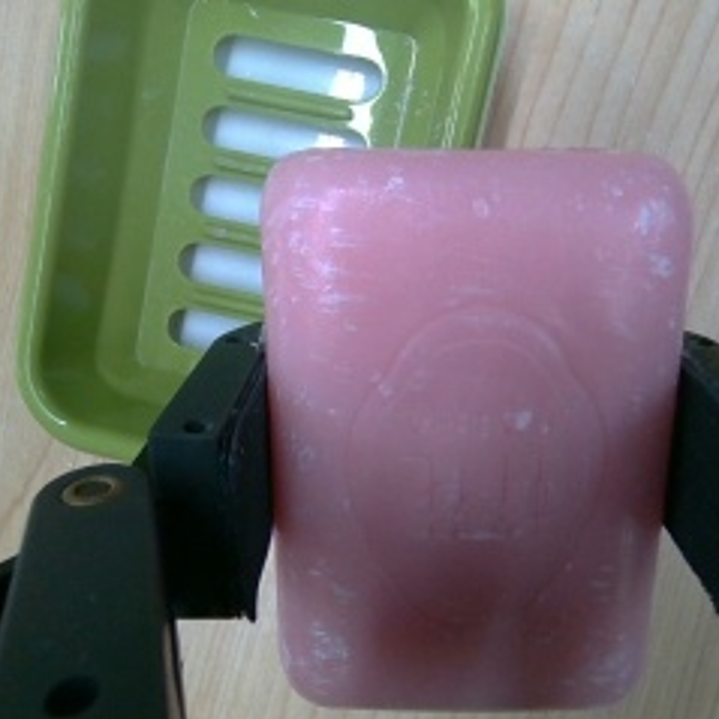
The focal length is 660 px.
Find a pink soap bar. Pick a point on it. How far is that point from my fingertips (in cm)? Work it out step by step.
Where the fingertips would meet: at (450, 404), depth ≈ 11.4 cm
Pink soap bar: at (476, 269), depth ≈ 6.5 cm
Forward = object depth − fingertip depth = 6.5 − 11.4 = -4.9 cm
Right of the fingertips ≈ -0.1 cm
Down from the fingertips ≈ -1.7 cm
Distance = √(forward² + right² + down²) = √((-4.9)² + (-0.1)² + (-1.7)²) = 5.2 cm
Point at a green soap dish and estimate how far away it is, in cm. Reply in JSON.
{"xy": [206, 85], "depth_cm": 16.1}
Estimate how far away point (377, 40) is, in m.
0.16
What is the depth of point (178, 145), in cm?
16.2
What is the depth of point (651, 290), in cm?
6.6
